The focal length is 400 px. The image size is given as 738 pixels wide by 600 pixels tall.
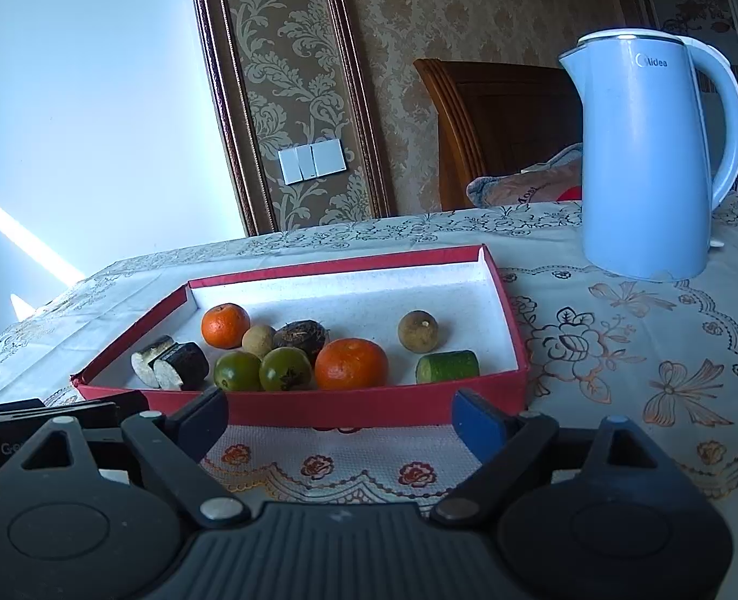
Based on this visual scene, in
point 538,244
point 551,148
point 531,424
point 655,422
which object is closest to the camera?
point 531,424

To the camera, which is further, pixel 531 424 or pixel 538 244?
pixel 538 244

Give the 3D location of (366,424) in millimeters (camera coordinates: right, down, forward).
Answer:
(-1, 69, 217)

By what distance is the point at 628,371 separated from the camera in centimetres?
21.6

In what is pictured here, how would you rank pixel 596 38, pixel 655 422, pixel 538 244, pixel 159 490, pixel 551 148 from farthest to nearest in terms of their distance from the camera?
pixel 551 148 → pixel 538 244 → pixel 596 38 → pixel 655 422 → pixel 159 490

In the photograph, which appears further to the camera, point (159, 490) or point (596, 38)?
point (596, 38)

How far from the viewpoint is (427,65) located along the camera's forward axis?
1108 millimetres

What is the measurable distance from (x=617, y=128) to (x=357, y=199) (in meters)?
0.859

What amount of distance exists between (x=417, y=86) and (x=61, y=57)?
3.489 feet

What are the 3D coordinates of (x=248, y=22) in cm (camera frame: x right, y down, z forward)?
(-29.2, -70.3, 80.9)

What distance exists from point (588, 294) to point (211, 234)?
904 mm

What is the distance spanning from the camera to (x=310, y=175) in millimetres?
1009

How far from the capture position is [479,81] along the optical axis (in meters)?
1.186

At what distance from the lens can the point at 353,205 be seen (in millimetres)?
1101

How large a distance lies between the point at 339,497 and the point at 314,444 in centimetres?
4.4

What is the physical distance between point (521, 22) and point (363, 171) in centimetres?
108.6

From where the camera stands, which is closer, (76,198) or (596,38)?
(596,38)

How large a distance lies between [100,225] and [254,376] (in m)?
0.872

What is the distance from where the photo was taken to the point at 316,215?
41.48 inches

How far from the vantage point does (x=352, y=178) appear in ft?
3.531

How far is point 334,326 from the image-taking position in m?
0.336

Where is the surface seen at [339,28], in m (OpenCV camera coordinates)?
(-0.070, -0.750, 0.931)

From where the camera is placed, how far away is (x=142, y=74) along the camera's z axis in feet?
2.513
